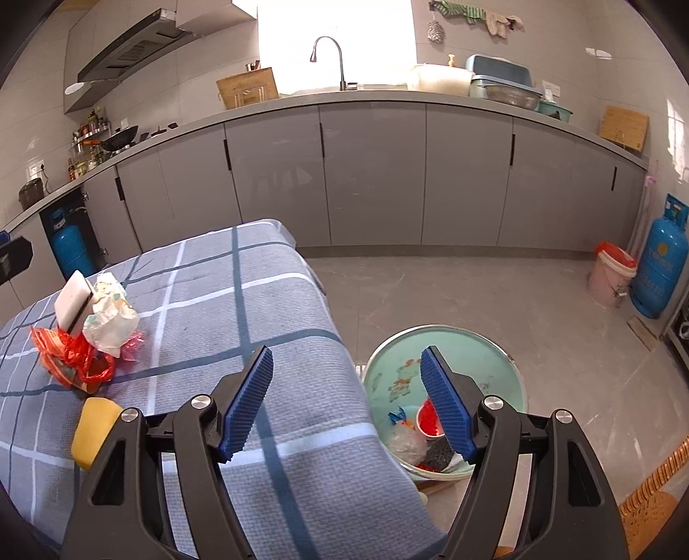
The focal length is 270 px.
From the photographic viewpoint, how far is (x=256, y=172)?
3.464ft

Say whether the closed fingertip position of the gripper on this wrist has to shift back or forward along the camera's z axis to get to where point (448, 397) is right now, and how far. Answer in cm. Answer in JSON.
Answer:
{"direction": "back", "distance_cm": 5.0}

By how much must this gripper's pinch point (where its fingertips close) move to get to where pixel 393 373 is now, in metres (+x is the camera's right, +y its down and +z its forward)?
(0.074, 0.105, 0.266)

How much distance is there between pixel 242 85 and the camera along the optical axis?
1.138m

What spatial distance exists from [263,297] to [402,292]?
0.851 meters

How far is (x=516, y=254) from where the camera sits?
1198 mm

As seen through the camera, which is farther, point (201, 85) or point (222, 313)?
point (201, 85)

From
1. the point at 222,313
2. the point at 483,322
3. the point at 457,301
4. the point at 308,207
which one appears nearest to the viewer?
the point at 222,313

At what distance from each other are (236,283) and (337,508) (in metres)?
0.276

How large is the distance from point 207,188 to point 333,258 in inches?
28.38

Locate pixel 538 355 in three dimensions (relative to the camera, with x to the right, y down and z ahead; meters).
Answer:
(0.687, 0.257, 0.737)

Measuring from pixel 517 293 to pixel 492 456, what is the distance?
1207 mm

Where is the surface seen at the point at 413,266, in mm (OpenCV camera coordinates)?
(320, -79, 1220)

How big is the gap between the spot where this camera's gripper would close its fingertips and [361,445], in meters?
0.073

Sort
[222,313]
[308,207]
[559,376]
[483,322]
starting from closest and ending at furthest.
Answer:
1. [222,313]
2. [559,376]
3. [483,322]
4. [308,207]

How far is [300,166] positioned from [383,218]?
0.432 meters

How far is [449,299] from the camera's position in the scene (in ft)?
3.358

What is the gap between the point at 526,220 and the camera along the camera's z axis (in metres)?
1.078

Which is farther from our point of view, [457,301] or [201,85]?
[201,85]

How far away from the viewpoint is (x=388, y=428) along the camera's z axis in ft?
1.285

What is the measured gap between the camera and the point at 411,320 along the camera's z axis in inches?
37.35

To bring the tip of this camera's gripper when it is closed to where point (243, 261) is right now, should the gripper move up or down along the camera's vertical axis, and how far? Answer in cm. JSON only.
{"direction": "up", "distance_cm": 6.7}

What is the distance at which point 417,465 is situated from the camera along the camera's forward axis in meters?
0.337

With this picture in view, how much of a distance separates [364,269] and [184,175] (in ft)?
3.325

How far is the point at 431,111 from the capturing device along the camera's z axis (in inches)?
33.64

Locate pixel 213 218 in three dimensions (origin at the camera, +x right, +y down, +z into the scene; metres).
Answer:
(-0.665, -0.325, 1.196)

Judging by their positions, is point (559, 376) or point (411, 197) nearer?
point (559, 376)
